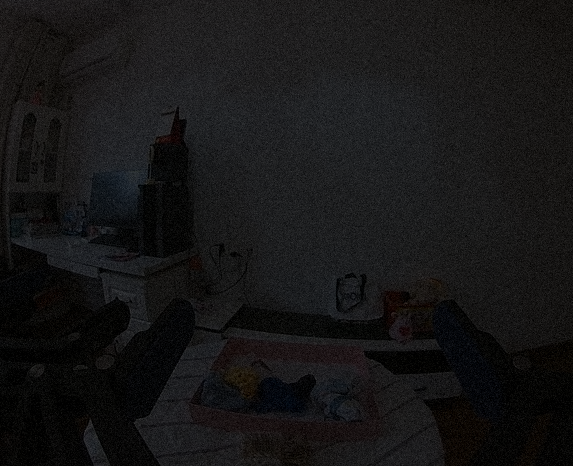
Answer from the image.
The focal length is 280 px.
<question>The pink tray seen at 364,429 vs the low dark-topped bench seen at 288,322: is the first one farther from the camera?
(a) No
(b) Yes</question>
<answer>(a)</answer>
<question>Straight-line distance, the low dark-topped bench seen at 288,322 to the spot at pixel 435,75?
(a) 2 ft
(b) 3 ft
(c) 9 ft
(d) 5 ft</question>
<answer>(d)</answer>
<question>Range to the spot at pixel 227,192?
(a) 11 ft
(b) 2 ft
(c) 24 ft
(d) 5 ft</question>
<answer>(d)</answer>
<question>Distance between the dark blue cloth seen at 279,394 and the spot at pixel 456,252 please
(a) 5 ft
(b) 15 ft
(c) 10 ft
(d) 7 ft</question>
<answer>(a)</answer>
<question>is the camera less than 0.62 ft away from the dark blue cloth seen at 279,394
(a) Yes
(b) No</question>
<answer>(b)</answer>
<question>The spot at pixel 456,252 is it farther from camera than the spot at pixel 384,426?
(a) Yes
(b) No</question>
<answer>(a)</answer>
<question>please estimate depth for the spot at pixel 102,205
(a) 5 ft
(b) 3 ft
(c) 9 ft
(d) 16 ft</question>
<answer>(a)</answer>
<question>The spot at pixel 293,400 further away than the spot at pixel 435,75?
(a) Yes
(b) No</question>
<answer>(b)</answer>
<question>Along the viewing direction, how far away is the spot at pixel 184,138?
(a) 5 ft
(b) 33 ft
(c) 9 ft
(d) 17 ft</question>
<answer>(a)</answer>
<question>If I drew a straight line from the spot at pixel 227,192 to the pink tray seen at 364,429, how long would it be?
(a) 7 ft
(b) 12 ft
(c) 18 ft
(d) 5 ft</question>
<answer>(d)</answer>
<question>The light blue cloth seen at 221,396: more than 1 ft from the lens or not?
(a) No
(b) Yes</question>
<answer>(b)</answer>
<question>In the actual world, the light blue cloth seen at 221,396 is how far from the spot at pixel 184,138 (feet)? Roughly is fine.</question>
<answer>5 ft.</answer>
